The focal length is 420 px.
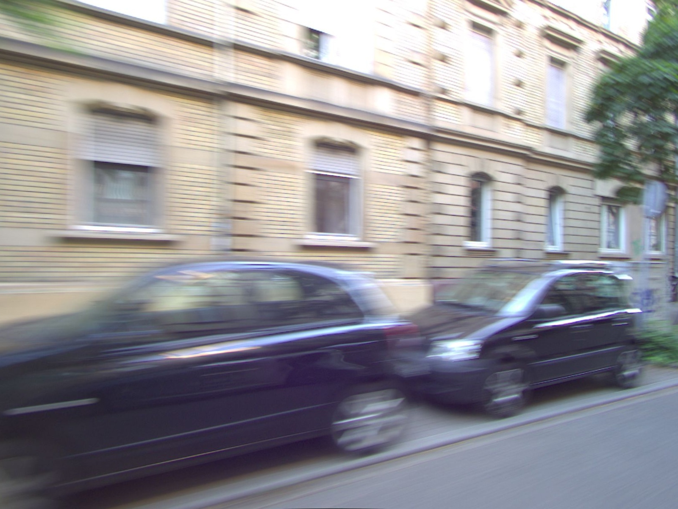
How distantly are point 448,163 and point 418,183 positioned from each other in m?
1.10

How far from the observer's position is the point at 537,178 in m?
12.0

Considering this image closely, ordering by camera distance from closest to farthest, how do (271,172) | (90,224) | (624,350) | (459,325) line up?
(459,325) → (624,350) → (90,224) → (271,172)

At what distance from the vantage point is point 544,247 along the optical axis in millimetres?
12564

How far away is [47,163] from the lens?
6329mm

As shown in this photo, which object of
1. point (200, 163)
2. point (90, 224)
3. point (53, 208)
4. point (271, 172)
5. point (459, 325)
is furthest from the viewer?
point (271, 172)

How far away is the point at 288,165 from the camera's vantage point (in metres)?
8.07

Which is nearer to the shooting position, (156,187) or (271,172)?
(156,187)

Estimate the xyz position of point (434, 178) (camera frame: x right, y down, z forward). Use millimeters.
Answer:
(2256, -1715, 9872)

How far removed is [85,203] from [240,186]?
2521mm

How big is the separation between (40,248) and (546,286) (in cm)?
701

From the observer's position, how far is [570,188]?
1279 centimetres

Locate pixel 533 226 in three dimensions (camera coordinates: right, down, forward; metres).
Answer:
(5.51, -0.77, 11.88)

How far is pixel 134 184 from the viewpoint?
732 centimetres

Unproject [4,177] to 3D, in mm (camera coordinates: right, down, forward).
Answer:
(-4856, -1078, 6053)

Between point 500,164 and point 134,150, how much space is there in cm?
862

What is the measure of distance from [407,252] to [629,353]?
15.8 feet

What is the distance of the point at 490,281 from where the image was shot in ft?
17.2

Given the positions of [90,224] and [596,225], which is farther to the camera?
[596,225]

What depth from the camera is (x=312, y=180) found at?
348 inches

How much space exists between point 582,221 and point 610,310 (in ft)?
30.0

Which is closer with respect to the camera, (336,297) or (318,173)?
(336,297)

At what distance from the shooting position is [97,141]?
22.4 feet
